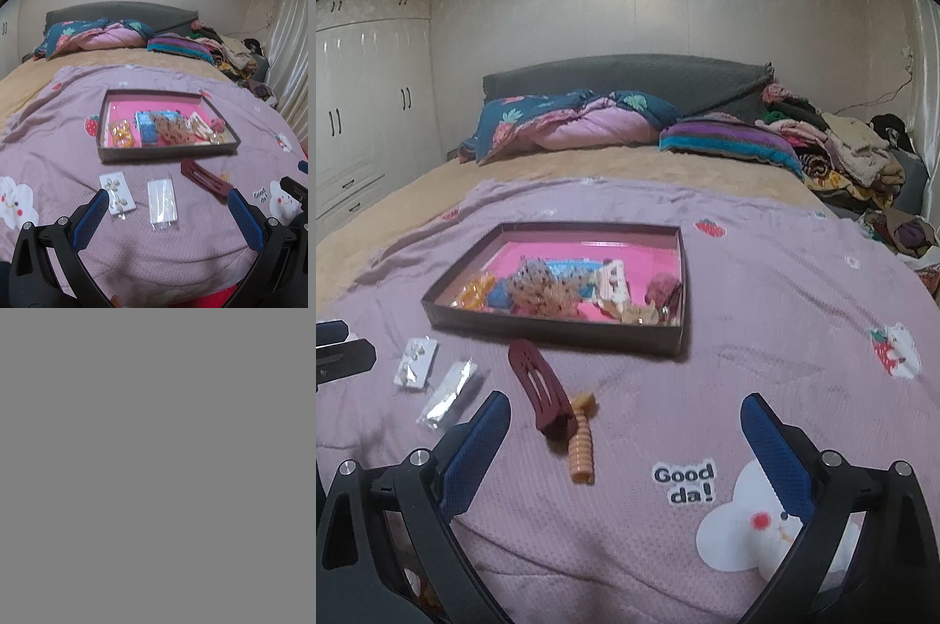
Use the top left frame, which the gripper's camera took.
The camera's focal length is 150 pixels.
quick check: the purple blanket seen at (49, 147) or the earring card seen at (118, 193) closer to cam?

The earring card.

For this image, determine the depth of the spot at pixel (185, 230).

Roughly 19.3 cm.

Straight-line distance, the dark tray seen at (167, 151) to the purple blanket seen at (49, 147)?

Roughly 25.0 cm.

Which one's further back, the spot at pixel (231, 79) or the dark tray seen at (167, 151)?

The spot at pixel (231, 79).

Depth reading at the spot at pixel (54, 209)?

Roughly 18.4 cm.

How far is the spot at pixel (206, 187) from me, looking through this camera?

Roughly 24.3 cm.

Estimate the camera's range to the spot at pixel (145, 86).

Roughly 46.7 cm.

